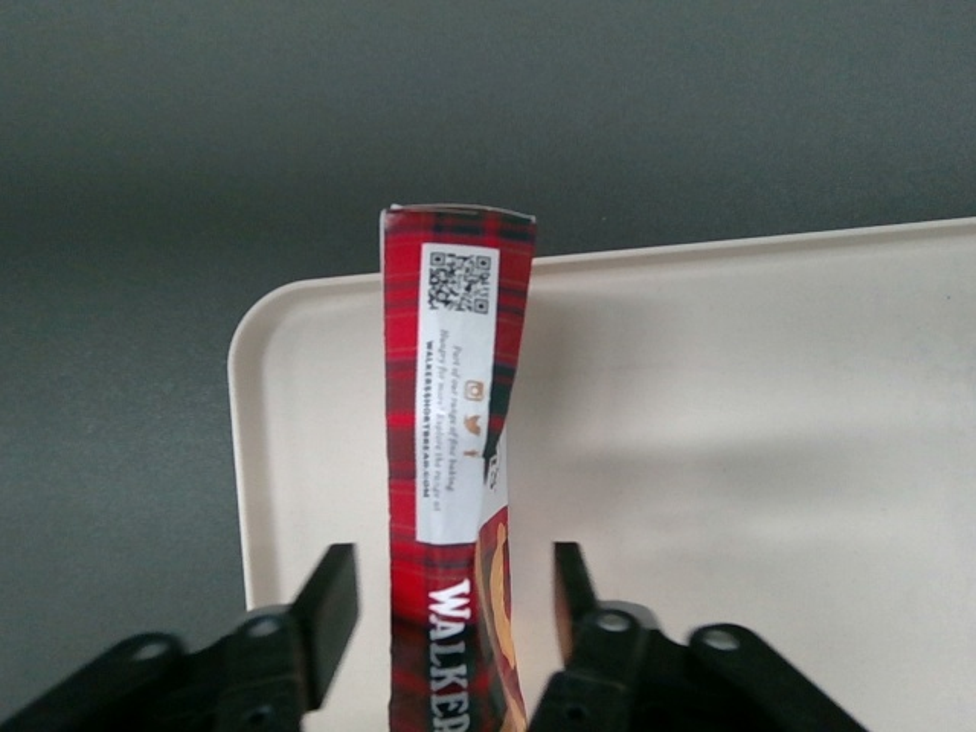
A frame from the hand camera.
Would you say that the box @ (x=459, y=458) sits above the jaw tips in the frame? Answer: Yep.
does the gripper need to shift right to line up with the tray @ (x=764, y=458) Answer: Yep.
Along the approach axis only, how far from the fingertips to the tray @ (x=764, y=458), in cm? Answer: 9.0 centimetres.
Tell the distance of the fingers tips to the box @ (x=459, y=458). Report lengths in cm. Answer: 3.7 centimetres.
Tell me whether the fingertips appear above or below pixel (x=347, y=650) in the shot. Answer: Above.
